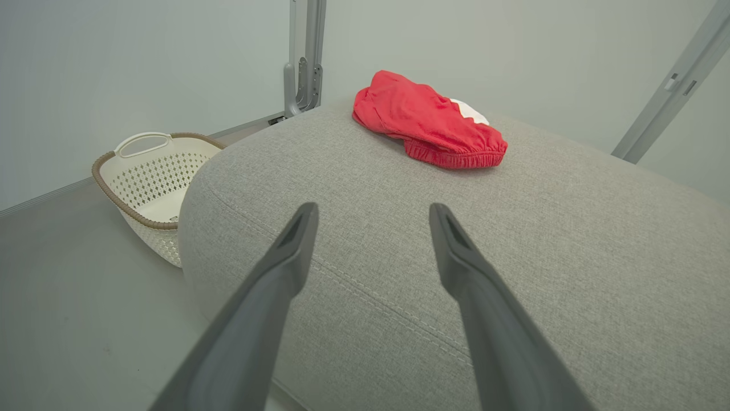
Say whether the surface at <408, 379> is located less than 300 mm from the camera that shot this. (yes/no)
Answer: yes
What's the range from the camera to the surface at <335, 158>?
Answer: 303 mm
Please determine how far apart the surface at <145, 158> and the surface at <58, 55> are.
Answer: 234 mm
